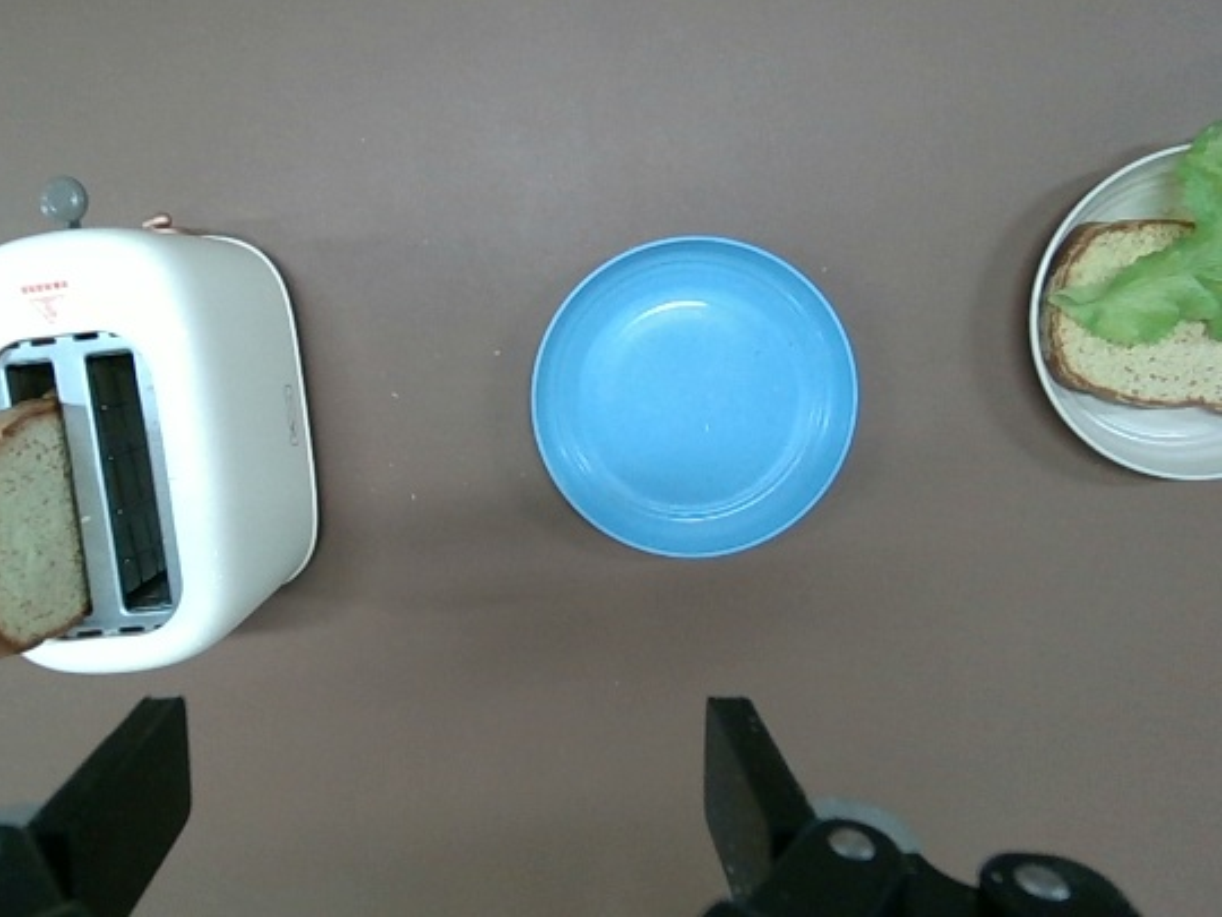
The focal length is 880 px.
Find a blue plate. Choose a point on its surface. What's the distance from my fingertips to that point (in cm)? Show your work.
Where the fingertips would meet: pixel (449, 714), depth ~ 16.4 cm
Blue plate: pixel (695, 390), depth ~ 55.1 cm
Forward = object depth - fingertip depth = 55.1 - 16.4 = 38.7 cm
Right of the fingertips ~ 13.0 cm
Down from the fingertips ~ -5.7 cm
Total distance = sqrt(forward**2 + right**2 + down**2) = sqrt(38.7**2 + 13.0**2 + (-5.7)**2) = 41.2 cm
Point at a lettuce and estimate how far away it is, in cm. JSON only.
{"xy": [1168, 288], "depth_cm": 50.3}
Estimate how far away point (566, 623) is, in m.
0.578
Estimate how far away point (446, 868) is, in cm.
60.1
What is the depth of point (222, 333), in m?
0.448
